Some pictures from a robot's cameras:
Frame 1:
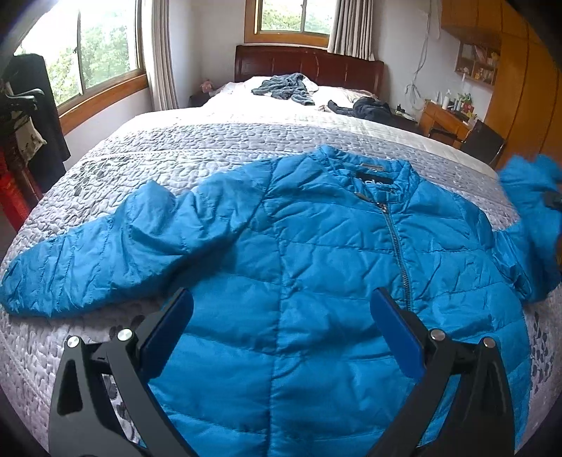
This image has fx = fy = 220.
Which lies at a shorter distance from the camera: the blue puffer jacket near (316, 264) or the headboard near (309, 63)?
the blue puffer jacket
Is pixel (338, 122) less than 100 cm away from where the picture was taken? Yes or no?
yes
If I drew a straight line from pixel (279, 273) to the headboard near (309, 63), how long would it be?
approximately 275.5 cm
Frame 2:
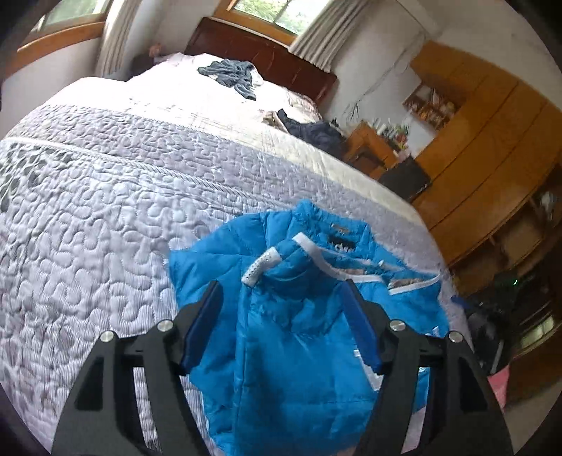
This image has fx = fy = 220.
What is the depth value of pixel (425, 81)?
approximately 201.6 cm
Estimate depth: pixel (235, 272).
approximately 20.3 cm
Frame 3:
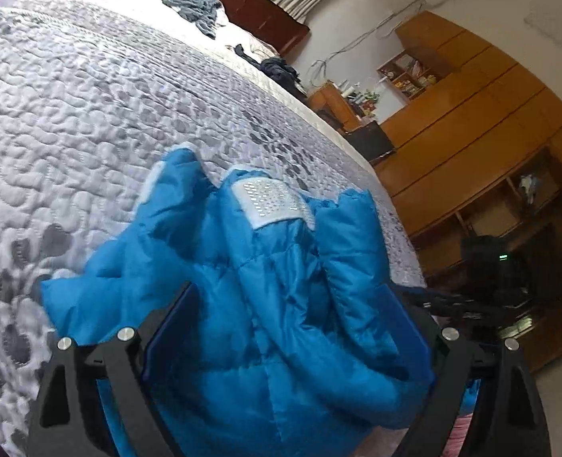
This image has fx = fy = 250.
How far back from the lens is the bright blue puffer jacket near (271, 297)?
approximately 11.6 cm
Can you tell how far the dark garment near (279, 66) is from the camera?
approximately 76.8 cm
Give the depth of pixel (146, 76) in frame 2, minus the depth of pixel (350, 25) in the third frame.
-109.7 cm
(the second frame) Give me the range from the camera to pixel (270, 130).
approximately 56.7 cm
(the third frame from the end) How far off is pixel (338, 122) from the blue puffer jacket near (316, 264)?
approximately 48.0 cm
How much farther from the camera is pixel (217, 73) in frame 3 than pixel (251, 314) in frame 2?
24.0 cm
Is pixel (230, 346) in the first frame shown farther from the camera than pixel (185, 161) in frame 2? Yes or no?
no
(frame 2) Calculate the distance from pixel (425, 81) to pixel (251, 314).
approximately 358.3 cm
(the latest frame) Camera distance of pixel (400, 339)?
approximately 8.3 cm
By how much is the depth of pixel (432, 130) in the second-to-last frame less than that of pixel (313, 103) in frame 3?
69.2 cm
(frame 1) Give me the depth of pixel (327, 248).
approximately 22.6 cm
